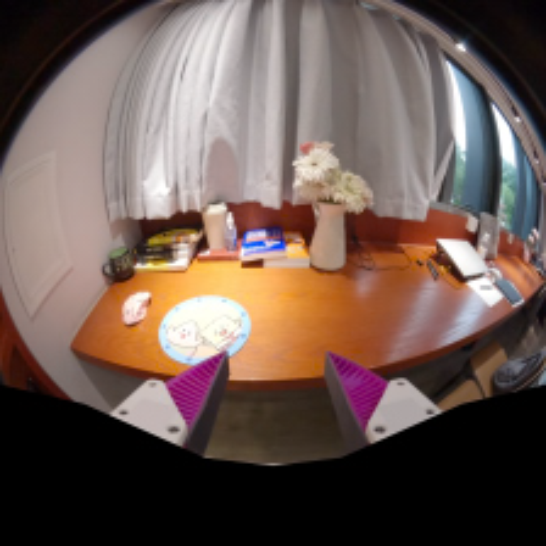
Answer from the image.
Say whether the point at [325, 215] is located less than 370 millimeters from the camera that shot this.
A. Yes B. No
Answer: B
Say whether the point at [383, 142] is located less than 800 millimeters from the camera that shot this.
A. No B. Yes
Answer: B
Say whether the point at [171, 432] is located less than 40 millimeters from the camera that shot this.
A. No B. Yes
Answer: A
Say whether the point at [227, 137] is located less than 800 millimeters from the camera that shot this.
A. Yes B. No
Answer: A
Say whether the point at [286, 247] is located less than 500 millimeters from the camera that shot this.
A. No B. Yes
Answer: A
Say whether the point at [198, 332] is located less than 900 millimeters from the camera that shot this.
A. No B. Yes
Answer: B
